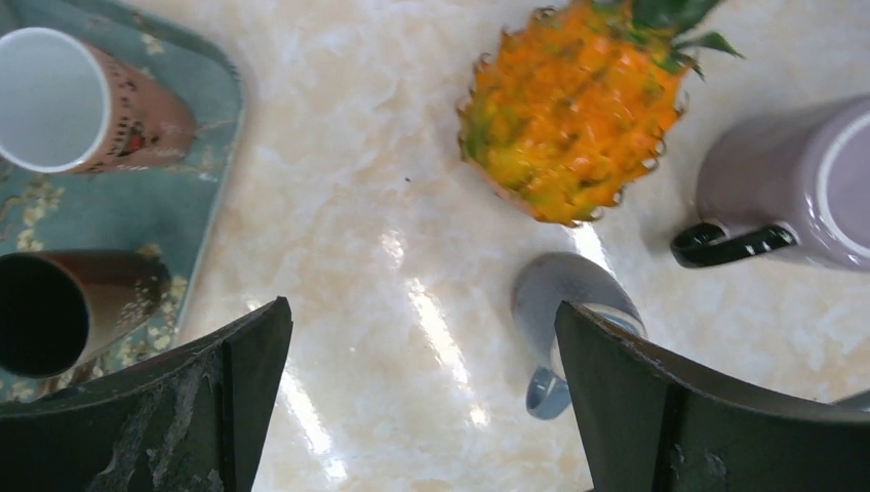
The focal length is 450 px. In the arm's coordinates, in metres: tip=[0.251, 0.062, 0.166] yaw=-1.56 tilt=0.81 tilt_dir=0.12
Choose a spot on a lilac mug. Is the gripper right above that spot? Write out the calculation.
Lilac mug: pixel (784, 179)
Where the gripper would land: (452, 266)
Gap right in the picture ≈ 0.163 m
Gap up in the picture ≈ 0.052 m
Picture right, in the arm's axes = (cos(yaw), sin(yaw)) = (cos(-1.56), sin(-1.56)) = (0.011, -1.000)
Picture up, in the arm's axes = (-sin(yaw), cos(yaw)) = (1.000, 0.011)
Move = gap right × picture right + gap up × picture up = 0.163 × (0.011, -1.000) + 0.052 × (1.000, 0.011) = (0.054, -0.162) m
New position = tip + move = (0.251, 0.062) + (0.054, -0.162) = (0.305, -0.100) m
Distance to move = √(0.054² + (-0.162)²) = 0.171 m
Lined up (within 0.02 m)? 0.171 ≥ 0.02, so no
